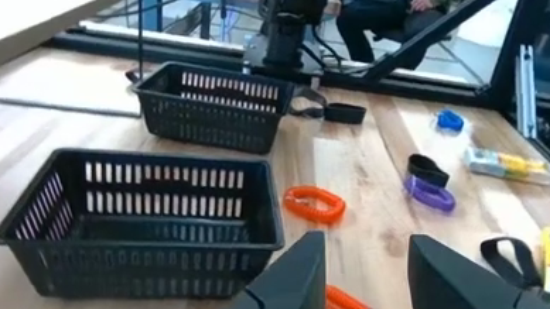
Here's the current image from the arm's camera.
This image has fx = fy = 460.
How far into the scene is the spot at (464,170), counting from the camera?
448 millimeters.

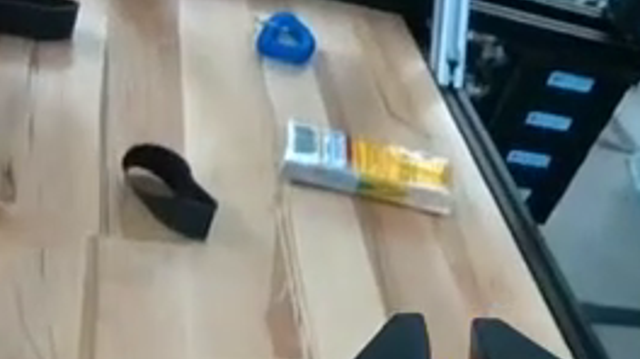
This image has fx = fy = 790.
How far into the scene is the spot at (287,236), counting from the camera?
383 millimeters.

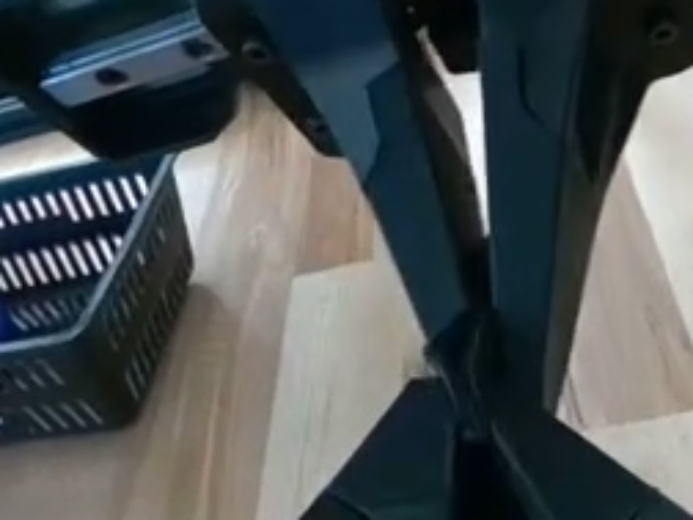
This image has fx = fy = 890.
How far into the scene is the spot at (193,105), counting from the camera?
195 millimeters.

